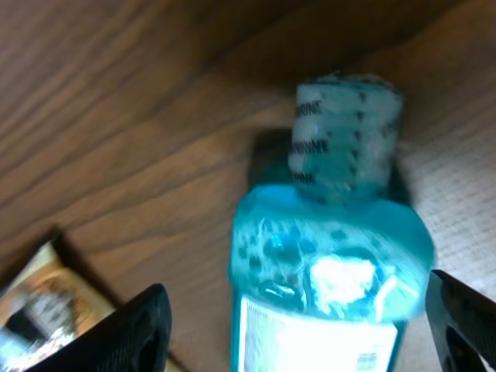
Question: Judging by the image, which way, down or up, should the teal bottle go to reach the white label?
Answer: down

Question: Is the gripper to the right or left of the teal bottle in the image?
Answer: left

